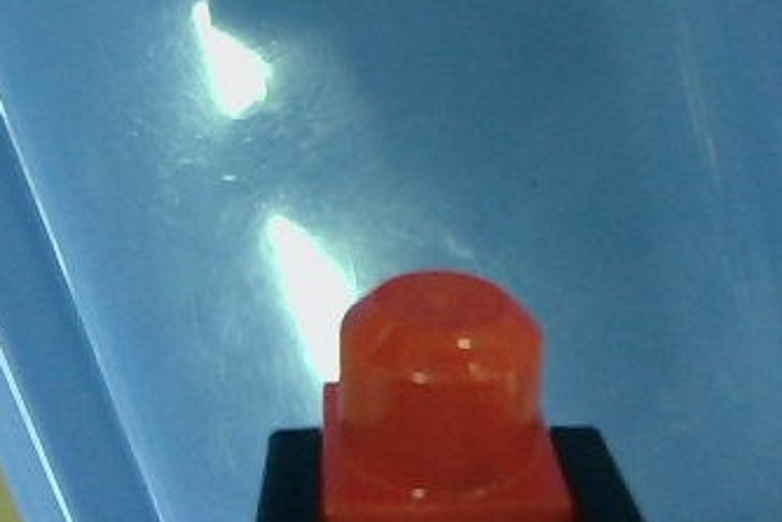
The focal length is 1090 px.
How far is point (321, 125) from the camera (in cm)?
29.1
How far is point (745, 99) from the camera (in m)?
0.29
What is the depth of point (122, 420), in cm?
31.1
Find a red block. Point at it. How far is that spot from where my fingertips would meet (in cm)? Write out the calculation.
Where the fingertips would meet: at (434, 494), depth: about 16.0 cm
Red block: at (438, 464), depth: about 13.1 cm
Forward = object depth - fingertip depth = 13.1 - 16.0 = -2.9 cm
Right of the fingertips: about -0.2 cm
Down from the fingertips: about -1.4 cm
Total distance = sqrt(forward^2 + right^2 + down^2) = sqrt((-2.9)^2 + (-0.2)^2 + (-1.4)^2) = 3.2 cm
